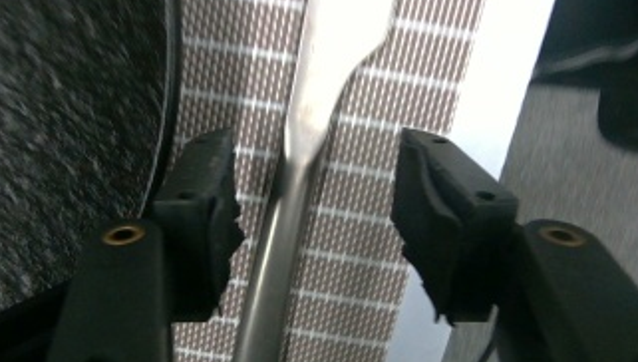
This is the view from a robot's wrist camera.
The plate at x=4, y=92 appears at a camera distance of 10.2 cm.
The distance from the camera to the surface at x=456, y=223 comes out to 7.6 cm.
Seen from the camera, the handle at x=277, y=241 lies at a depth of 12.2 cm.
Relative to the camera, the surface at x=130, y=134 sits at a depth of 9.8 cm.
